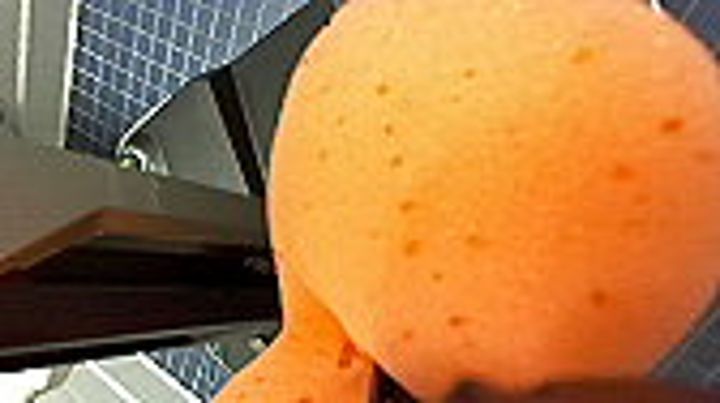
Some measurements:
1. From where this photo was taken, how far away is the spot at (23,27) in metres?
0.848 m.
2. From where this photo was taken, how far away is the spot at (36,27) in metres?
0.859 m.
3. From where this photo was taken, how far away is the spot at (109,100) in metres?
0.919 m.
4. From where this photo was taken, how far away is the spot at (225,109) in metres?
0.483 m.
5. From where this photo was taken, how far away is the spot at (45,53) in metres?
0.891 m.
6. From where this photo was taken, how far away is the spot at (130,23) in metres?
0.846 m.
